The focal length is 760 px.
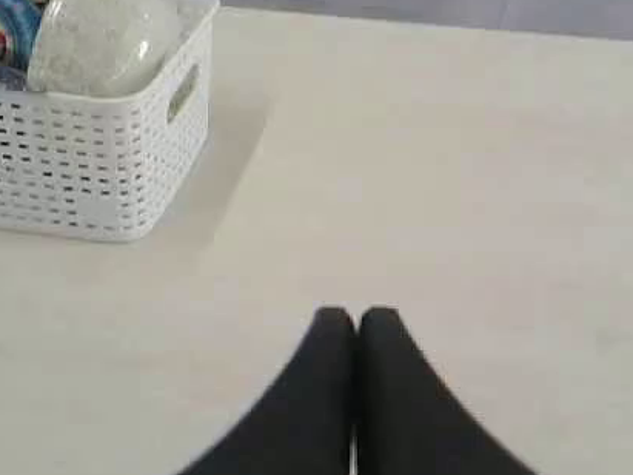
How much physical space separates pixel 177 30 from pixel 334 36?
9.71 inches

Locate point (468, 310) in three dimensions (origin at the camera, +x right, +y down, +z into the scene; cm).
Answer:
(7.6, 3.6, 38.0)

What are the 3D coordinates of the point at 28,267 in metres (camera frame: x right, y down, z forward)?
(-0.147, 0.015, 0.397)

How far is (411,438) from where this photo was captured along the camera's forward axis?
0.263ft

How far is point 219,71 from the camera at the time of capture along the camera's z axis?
1.886ft

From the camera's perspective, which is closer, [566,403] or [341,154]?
[566,403]

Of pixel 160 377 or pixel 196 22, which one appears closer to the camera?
pixel 160 377

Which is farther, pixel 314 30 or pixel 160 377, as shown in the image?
pixel 314 30

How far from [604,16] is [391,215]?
58.3 centimetres

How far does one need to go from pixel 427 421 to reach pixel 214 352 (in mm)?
281

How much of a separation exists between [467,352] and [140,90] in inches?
8.13

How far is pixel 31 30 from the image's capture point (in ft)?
1.373

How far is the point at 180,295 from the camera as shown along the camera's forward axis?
15.16 inches

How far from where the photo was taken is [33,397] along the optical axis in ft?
1.098

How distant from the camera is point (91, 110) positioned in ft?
1.185

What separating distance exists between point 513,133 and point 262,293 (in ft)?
0.748

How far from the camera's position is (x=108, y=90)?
0.374m

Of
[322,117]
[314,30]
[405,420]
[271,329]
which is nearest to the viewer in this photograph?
[405,420]

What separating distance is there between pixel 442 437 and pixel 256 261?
1.076 ft

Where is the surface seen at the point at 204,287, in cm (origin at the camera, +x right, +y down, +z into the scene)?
(-5.7, 2.5, 38.9)

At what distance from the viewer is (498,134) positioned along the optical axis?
511 millimetres

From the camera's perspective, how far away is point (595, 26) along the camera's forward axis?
885mm

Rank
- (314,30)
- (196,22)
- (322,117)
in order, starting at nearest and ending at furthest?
(196,22) < (322,117) < (314,30)
